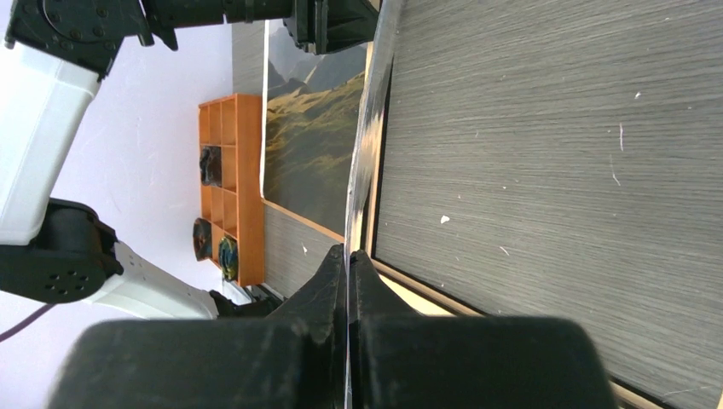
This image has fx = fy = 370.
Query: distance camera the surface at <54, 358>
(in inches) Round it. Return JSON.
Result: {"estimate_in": 29}
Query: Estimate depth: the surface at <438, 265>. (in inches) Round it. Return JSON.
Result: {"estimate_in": 14}
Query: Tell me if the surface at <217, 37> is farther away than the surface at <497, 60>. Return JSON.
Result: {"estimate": true}
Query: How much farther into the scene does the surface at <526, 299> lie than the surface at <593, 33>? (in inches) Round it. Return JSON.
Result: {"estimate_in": 2}
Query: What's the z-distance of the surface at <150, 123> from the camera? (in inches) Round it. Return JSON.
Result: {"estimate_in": 30}
